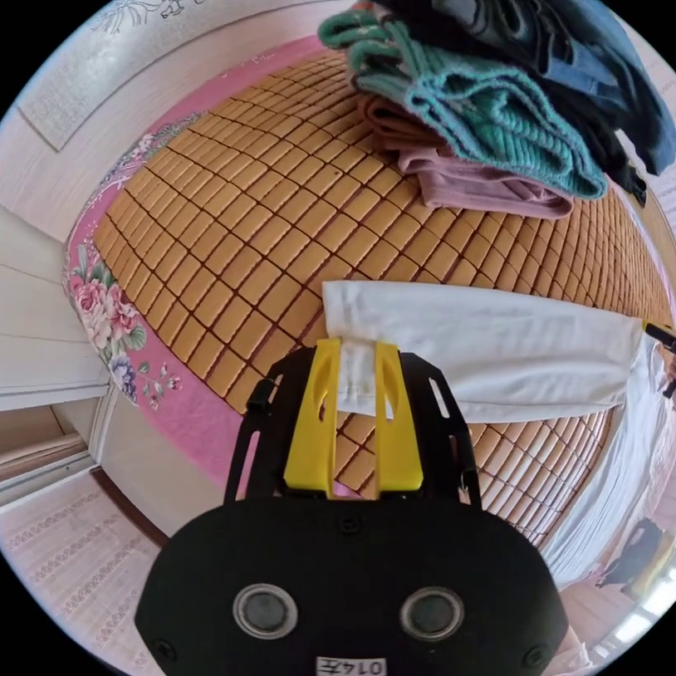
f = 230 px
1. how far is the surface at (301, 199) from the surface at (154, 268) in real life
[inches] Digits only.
6.3
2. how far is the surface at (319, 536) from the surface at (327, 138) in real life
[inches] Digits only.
12.2
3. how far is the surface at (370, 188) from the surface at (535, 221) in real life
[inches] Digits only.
8.9
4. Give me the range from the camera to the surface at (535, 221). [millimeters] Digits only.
215
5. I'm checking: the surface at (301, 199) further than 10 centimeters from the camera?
yes
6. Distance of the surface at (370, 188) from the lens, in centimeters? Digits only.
20.3
